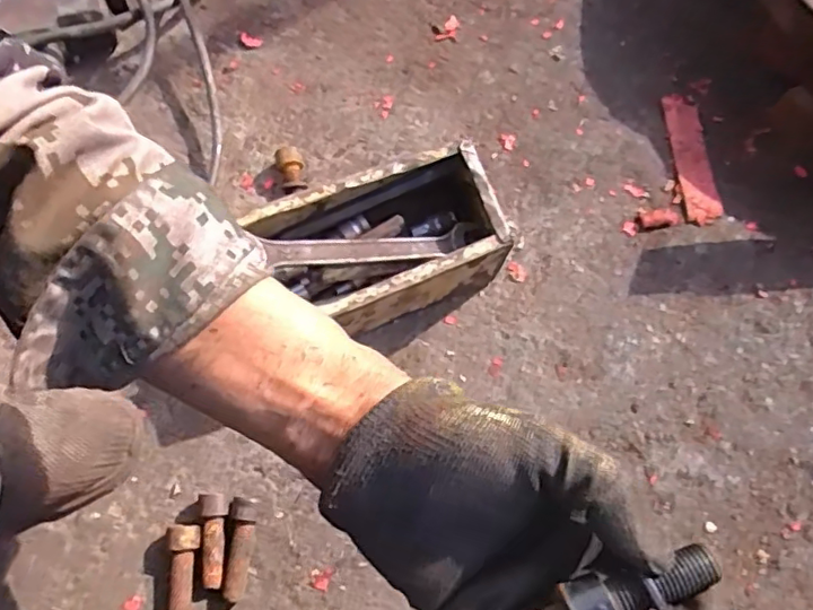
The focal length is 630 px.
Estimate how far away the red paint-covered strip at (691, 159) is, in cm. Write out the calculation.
Opposite edges: (672, 94), (707, 224)
Actual size ≈ 12.9 cm
Size in the image = √((707 − 672)² + (224 − 94)²) = 135 px
Distance from the camera = focal length × actual size ÷ size in the image = 630 × 12.9 ÷ 135 = 60.2 cm
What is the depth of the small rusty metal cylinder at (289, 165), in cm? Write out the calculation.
Opposite edges: (289, 145), (289, 185)
Actual size ≈ 3.6 cm
Size in the image = 185 − 145 = 40 px
Distance from the camera = focal length × actual size ÷ size in the image = 630 × 3.6 ÷ 40 = 56.7 cm
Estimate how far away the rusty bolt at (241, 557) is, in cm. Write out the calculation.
Opposite edges: (243, 497), (234, 604)
Actual size ≈ 7.8 cm
Size in the image = √((243 − 234)² + (604 − 497)²) = 107 px
Distance from the camera = focal length × actual size ÷ size in the image = 630 × 7.8 ÷ 107 = 45.9 cm
